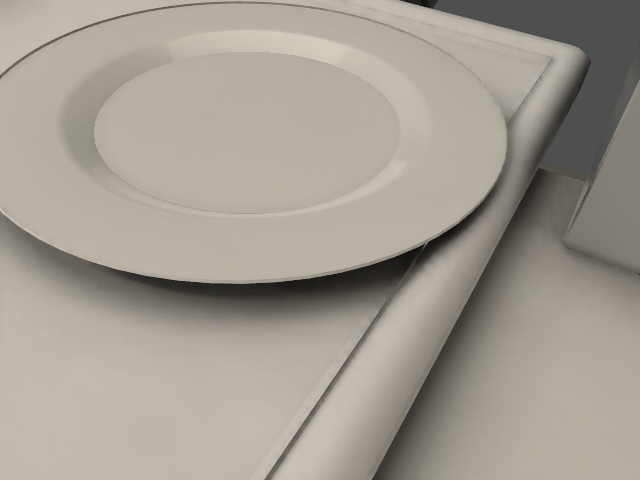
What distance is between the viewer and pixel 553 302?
265mm

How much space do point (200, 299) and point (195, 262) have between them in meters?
0.02

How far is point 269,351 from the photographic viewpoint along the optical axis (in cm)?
20.5

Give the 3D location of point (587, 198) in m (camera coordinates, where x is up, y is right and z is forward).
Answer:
(0.020, 0.131, 0.271)

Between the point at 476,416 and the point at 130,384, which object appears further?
the point at 476,416

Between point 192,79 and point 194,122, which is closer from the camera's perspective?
point 194,122

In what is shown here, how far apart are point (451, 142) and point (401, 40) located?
0.404 feet

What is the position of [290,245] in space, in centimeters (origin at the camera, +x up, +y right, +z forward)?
(-0.2, -1.2, 22.4)

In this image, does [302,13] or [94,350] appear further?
[302,13]

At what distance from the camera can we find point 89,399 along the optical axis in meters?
0.19

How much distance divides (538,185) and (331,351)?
0.20 m

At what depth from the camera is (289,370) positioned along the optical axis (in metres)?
0.20

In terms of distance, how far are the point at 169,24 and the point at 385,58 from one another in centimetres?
14.9

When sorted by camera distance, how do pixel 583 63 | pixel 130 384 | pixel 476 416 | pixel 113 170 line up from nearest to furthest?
pixel 130 384 < pixel 476 416 < pixel 113 170 < pixel 583 63

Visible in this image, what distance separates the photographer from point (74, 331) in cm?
20.7

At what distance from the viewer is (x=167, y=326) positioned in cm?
21.1

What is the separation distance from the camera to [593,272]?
11.07 inches

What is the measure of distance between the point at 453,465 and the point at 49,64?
0.30m

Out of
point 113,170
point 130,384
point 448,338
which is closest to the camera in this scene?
point 130,384

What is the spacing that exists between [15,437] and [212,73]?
0.25 metres

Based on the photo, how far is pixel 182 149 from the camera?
289 mm

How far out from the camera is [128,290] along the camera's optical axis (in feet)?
0.73

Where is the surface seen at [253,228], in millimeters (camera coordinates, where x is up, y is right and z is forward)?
(5, -28, 232)
